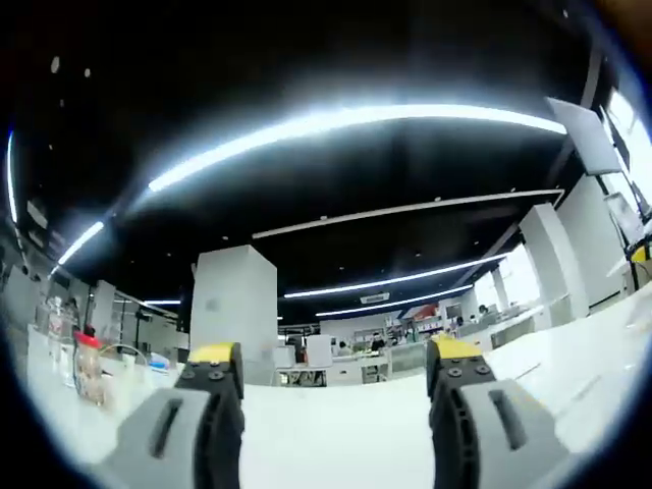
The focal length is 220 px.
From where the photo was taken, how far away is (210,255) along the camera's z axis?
3.242m

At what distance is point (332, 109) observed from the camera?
1639mm

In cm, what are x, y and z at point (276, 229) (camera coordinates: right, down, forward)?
(-77.5, -19.4, 297.4)

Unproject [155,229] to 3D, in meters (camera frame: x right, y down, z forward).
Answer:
(-2.868, -0.223, 2.625)

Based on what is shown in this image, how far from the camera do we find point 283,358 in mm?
2372

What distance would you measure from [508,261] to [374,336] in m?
4.473

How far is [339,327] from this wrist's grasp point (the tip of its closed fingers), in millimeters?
4984

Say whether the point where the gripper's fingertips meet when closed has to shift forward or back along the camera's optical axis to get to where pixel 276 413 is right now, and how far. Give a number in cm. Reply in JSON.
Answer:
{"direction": "forward", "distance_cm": 36.3}

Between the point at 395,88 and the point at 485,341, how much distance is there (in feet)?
9.273

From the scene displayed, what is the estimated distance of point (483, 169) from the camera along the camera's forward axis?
89.87 inches

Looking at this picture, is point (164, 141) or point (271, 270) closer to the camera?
point (164, 141)

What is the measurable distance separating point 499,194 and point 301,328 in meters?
5.005

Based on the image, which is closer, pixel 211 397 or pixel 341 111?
pixel 211 397

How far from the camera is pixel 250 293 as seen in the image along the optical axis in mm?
2941

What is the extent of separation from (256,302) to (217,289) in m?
0.639

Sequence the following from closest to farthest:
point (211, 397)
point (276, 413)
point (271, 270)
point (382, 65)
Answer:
point (211, 397)
point (276, 413)
point (382, 65)
point (271, 270)

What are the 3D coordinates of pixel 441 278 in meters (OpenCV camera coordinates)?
(2.809, 0.896, 4.912)

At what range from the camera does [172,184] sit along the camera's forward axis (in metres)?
2.042

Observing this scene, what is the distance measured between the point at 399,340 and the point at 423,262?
187.1cm

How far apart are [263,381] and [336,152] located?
113.46 inches

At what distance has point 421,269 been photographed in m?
4.647

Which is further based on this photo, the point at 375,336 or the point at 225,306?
the point at 375,336

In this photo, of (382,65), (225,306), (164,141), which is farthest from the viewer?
(225,306)

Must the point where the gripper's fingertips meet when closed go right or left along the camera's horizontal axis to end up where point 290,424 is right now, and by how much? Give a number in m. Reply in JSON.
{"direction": "left", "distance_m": 0.100}

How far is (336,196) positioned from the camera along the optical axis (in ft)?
8.541

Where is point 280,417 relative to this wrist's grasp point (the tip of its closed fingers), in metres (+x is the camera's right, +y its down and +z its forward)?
(-0.142, 0.444, 0.325)

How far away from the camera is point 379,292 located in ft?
16.438
